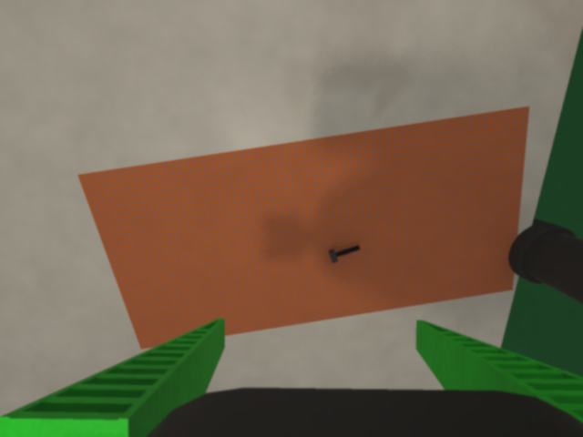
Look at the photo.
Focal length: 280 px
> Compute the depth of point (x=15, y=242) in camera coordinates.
371 mm.
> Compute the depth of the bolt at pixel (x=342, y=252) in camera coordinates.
387 mm.
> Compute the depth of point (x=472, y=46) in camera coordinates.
335 mm.
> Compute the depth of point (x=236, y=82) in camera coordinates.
332 mm.
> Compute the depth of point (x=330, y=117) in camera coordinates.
349 mm.
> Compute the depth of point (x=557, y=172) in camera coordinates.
1308 mm.
